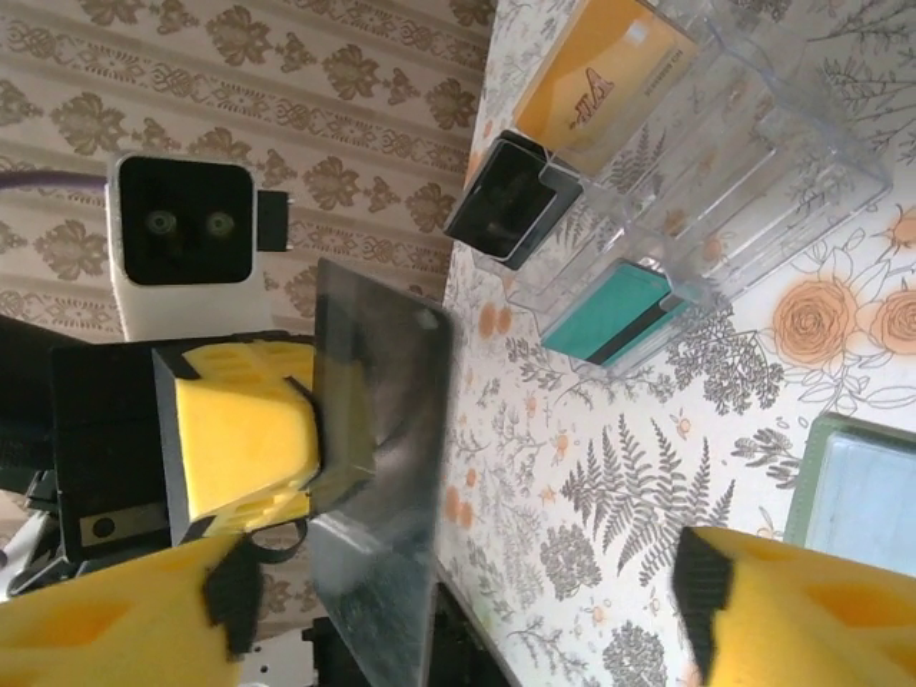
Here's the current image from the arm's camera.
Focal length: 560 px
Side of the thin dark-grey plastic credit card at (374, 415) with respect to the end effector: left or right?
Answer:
Left.
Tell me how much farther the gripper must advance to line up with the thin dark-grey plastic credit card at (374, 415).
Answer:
Roughly 20 millimetres.
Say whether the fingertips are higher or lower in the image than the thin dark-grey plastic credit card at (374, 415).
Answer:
Lower.
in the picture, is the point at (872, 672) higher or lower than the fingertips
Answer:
Lower.
